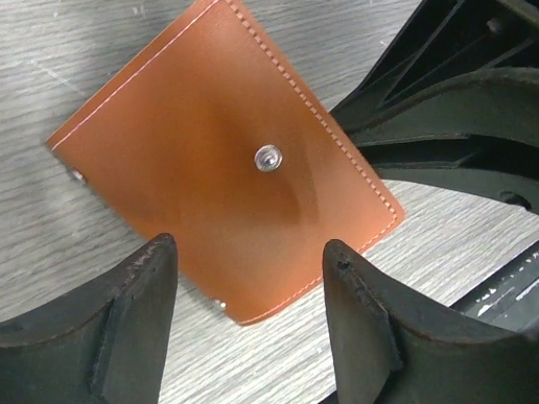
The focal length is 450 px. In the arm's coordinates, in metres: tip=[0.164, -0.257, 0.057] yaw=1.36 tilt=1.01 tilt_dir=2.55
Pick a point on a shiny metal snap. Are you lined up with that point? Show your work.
Shiny metal snap: at (270, 157)
Going straight down, the gripper lands at: (228, 244)
Error right in the picture: about 0.006 m
Error up in the picture: about 0.030 m
Picture right, in the arm's axes = (cos(yaw), sin(yaw)) = (cos(1.36), sin(1.36)) = (0.209, 0.978)
Picture up, in the arm's axes = (-sin(yaw), cos(yaw)) = (-0.978, 0.209)
Move = error right * picture right + error up * picture up = 0.006 * (0.209, 0.978) + 0.030 * (-0.978, 0.209) = (-0.028, 0.012) m
Goal = tip + move = (0.164, -0.257) + (-0.028, 0.012) = (0.136, -0.245) m
Distance to move = sqrt((-0.028)^2 + 0.012^2) = 0.030 m
Lined up (within 0.02 m)? 0.030 >= 0.02, so no
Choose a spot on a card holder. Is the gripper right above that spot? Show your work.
Card holder: at (205, 143)
Going straight down, the gripper lands at: (228, 244)
Error right in the picture: about -0.015 m
Error up in the picture: about 0.035 m
Picture right, in the arm's axes = (cos(yaw), sin(yaw)) = (cos(1.36), sin(1.36)) = (0.209, 0.978)
Picture up, in the arm's axes = (-sin(yaw), cos(yaw)) = (-0.978, 0.209)
Move = error right * picture right + error up * picture up = -0.015 * (0.209, 0.978) + 0.035 * (-0.978, 0.209) = (-0.037, -0.007) m
Goal = tip + move = (0.164, -0.257) + (-0.037, -0.007) = (0.127, -0.264) m
Distance to move = sqrt((-0.037)^2 + (-0.007)^2) = 0.038 m
Lined up (within 0.02 m)? 0.038 >= 0.02, so no
